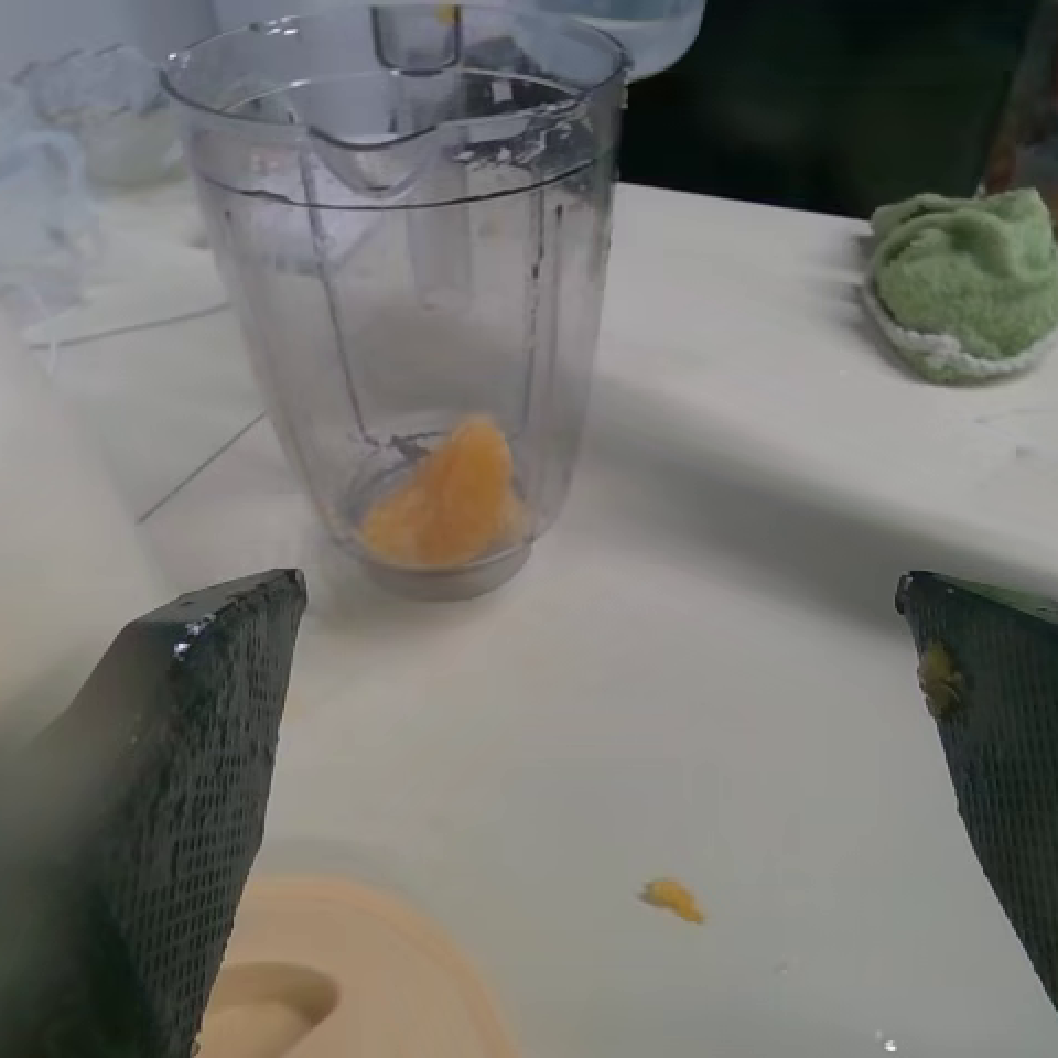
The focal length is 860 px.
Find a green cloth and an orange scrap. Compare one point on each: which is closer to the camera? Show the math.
Green cloth: at (966, 276), depth ~ 44.1 cm
Orange scrap: at (668, 895), depth ~ 24.1 cm
Depths: 24.1 < 44.1
Closer to the camera: orange scrap
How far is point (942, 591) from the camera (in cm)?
9.1
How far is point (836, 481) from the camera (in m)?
0.381
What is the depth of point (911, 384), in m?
0.441
